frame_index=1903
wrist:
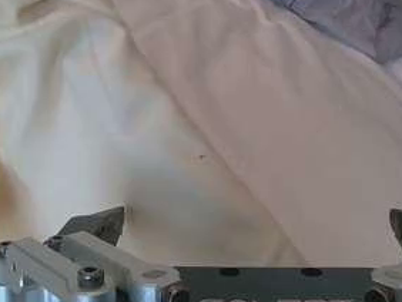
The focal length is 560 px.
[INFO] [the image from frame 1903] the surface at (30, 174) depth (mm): 231
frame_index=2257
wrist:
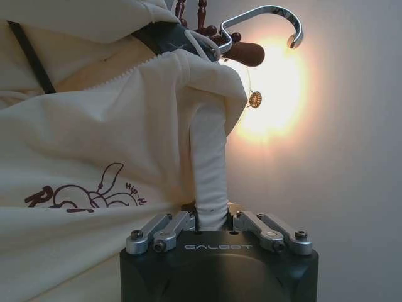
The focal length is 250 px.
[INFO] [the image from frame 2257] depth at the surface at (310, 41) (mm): 938
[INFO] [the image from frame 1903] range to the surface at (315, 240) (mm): 453
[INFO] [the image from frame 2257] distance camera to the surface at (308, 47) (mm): 940
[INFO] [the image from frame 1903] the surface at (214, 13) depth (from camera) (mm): 745
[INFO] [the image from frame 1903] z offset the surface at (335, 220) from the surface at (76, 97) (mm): 260
